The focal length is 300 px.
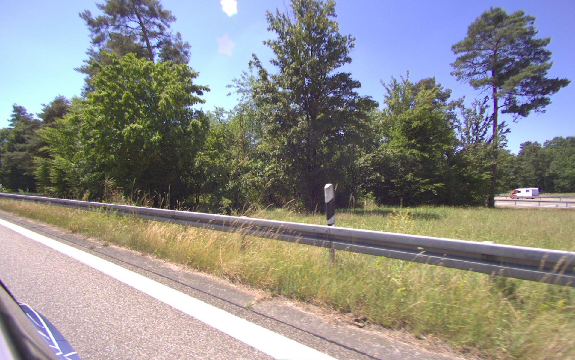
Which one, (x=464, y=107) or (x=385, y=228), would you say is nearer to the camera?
(x=385, y=228)

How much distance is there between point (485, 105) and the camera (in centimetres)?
2665

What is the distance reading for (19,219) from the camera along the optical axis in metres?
12.3

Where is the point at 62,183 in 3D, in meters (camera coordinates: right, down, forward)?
(-17.15, 0.31, 23.19)

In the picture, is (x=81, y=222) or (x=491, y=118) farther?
(x=491, y=118)

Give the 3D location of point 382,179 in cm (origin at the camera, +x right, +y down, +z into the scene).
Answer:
(664, 6, 1997)

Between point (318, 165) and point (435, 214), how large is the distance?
5.83 m

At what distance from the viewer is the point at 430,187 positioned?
19841mm

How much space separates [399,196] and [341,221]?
1178 centimetres

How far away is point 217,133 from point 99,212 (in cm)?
758

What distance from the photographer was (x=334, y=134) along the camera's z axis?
51.3ft

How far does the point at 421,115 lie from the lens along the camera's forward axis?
20721 mm

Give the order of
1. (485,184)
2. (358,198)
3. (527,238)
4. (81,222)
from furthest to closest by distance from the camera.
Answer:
1. (485,184)
2. (358,198)
3. (81,222)
4. (527,238)

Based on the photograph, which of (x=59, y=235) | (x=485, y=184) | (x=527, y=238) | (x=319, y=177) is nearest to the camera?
(x=527, y=238)

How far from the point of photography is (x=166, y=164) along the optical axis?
1308cm

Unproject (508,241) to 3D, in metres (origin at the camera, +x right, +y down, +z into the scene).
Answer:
(5.25, 1.41, 6.97)

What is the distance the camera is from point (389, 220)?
10546 millimetres

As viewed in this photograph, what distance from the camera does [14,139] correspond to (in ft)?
205

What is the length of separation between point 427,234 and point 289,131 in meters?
9.49

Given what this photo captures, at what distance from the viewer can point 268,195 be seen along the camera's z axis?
18.4 metres

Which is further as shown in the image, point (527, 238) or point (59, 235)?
point (59, 235)

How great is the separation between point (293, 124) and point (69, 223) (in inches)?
362

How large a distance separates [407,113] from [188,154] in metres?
16.3
